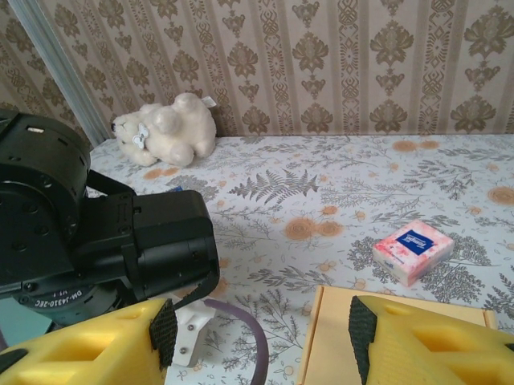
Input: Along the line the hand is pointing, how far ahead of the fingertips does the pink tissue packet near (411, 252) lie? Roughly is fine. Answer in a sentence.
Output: The forward offset of the pink tissue packet near (411, 252) from the gripper's fingertips along the approach axis is 22 centimeters.
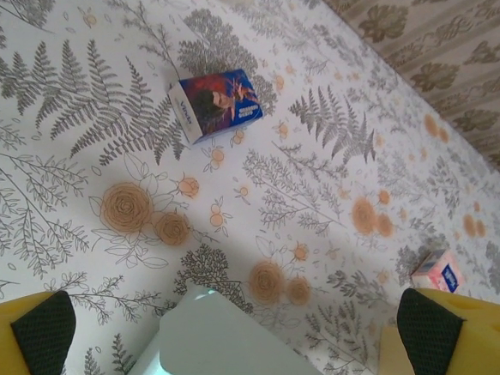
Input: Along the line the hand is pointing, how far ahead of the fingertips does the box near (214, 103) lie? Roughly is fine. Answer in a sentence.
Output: The forward offset of the box near (214, 103) from the gripper's fingertips along the approach axis is 22 centimeters.
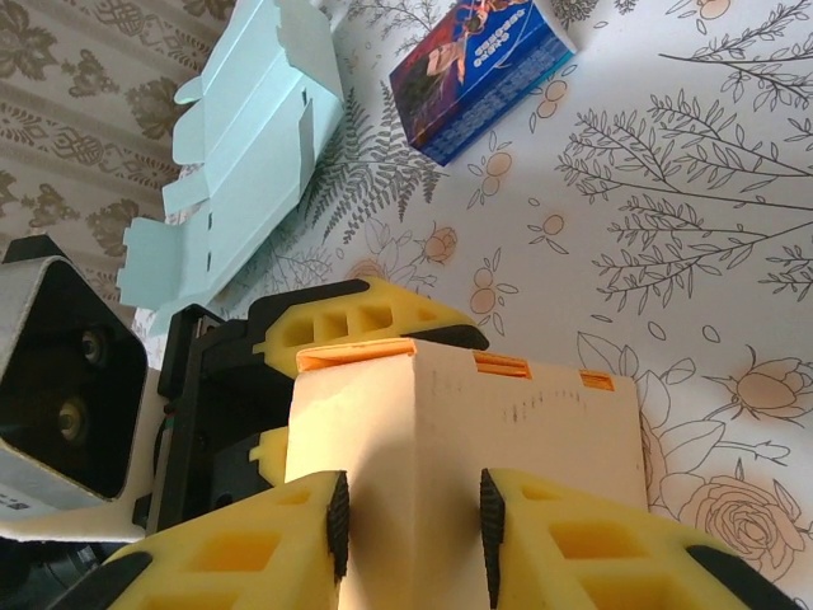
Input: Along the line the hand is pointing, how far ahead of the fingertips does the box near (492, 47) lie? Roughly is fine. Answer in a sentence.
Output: The forward offset of the box near (492, 47) from the gripper's fingertips along the approach axis is 15 centimeters.
